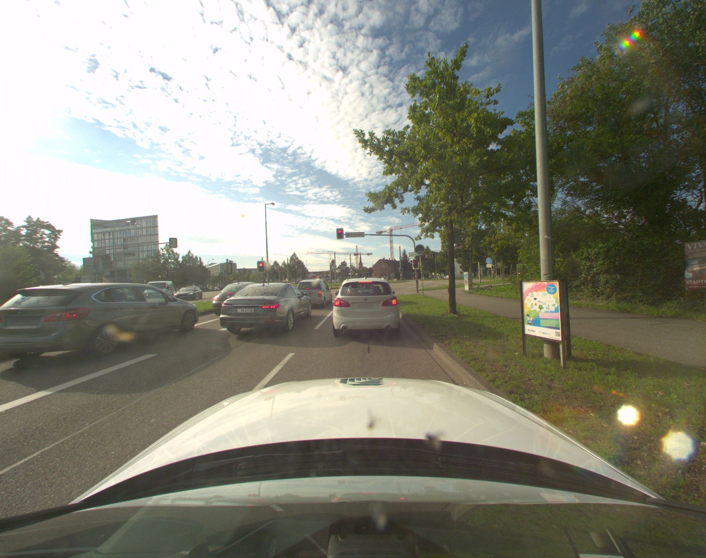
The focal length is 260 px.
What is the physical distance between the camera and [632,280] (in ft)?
26.5

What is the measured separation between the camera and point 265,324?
7.15m

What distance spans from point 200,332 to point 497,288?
848 inches

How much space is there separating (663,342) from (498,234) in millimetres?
9073

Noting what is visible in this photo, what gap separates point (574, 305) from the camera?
9441 millimetres

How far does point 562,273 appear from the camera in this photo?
11.9m

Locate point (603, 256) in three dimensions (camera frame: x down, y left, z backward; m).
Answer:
(-0.69, -8.09, -8.69)

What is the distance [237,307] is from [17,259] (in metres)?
37.8

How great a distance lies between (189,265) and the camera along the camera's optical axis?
3026 inches

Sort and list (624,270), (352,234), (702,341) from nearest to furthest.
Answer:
(702,341)
(624,270)
(352,234)

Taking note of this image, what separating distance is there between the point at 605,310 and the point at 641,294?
922 millimetres

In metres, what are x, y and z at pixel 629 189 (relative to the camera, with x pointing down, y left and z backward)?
(-2.46, -7.74, -7.54)

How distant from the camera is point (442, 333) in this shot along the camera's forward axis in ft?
20.2

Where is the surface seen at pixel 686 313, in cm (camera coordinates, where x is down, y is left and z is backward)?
(85, -785, -631)

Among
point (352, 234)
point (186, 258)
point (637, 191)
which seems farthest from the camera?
point (186, 258)

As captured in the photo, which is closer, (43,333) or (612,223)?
(43,333)

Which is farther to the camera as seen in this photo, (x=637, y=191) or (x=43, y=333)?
(x=637, y=191)

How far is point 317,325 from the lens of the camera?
8807 mm

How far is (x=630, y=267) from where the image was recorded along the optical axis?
843cm

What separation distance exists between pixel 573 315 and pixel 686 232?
3.43 meters

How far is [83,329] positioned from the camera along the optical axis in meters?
5.18

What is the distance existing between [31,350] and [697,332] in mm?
12547
